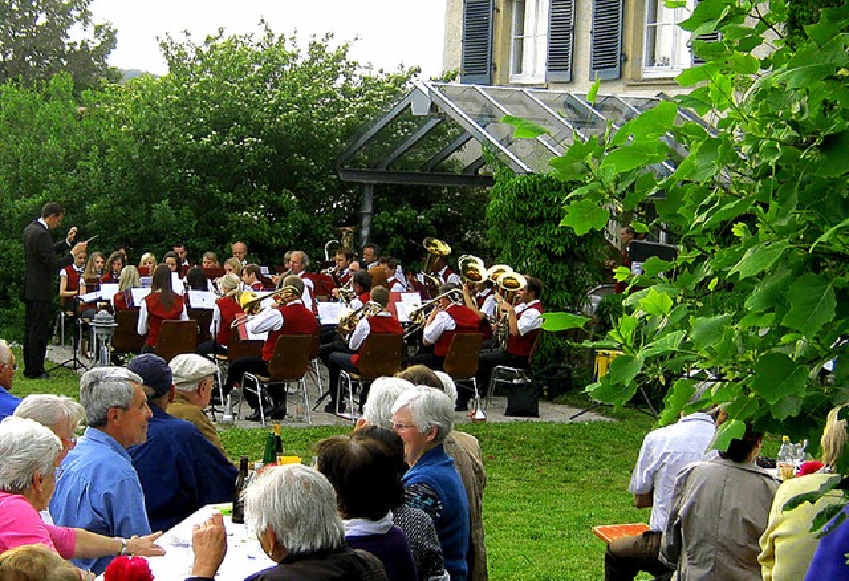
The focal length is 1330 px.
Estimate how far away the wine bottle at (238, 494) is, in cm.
630.5
